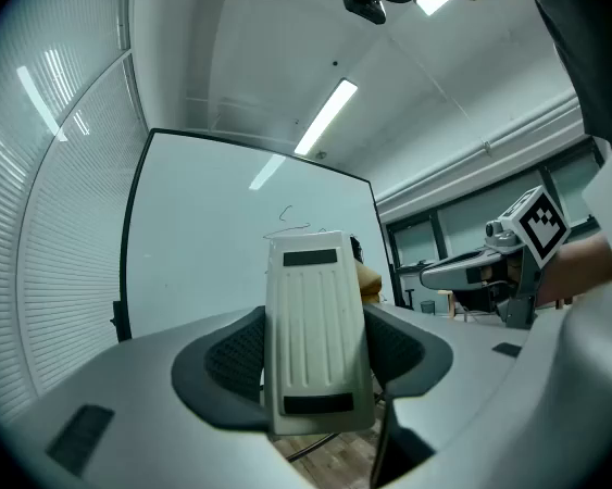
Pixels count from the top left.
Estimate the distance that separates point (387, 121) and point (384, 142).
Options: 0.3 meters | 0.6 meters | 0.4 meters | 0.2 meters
0.4 meters
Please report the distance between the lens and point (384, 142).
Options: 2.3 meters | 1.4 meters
2.3 meters
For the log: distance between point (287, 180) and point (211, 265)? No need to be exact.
0.5 meters
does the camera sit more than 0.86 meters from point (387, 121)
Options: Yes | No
Yes
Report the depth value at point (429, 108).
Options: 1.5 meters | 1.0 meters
1.5 meters
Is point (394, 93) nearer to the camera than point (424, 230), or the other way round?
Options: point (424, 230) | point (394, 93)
point (394, 93)
